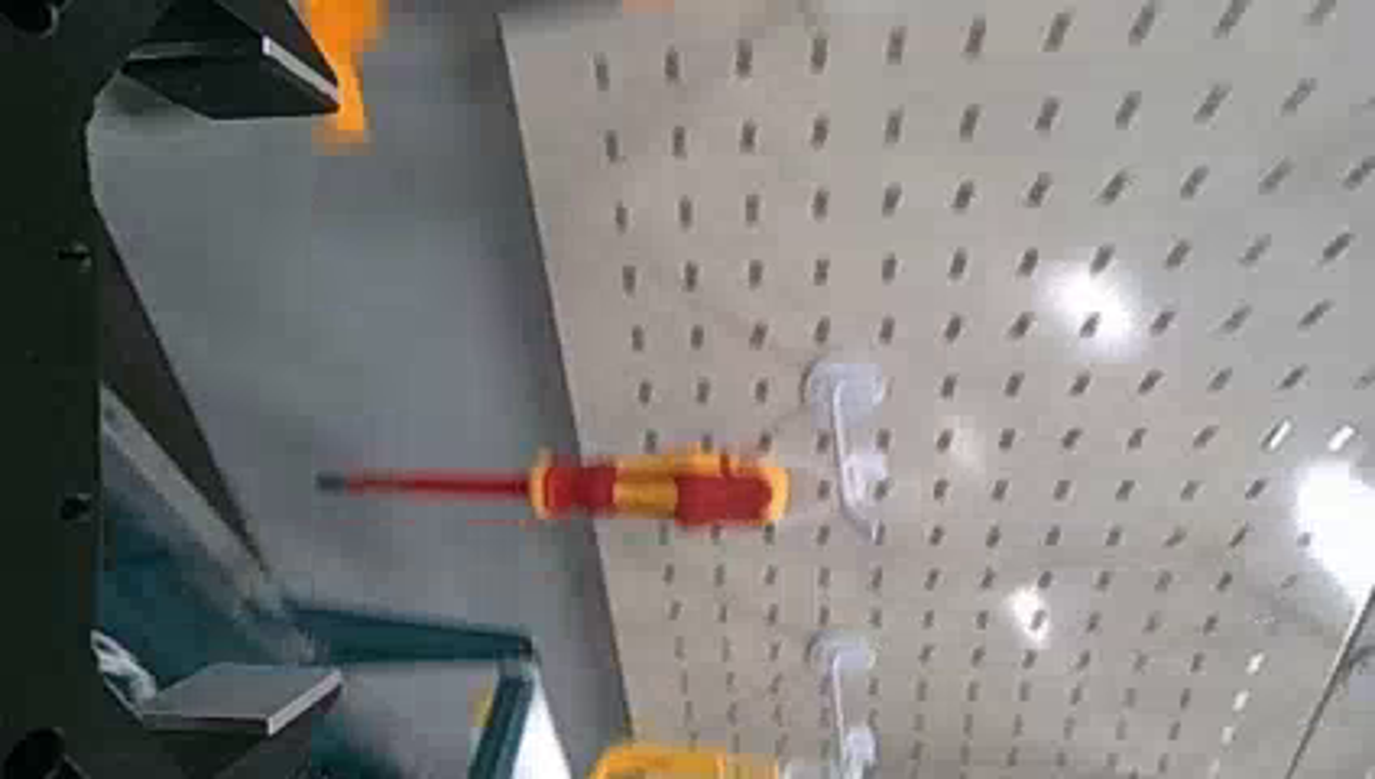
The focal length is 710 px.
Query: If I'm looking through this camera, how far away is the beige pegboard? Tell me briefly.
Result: About 293 millimetres.
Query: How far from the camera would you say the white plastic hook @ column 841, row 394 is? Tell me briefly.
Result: Roughly 335 millimetres from the viewpoint.
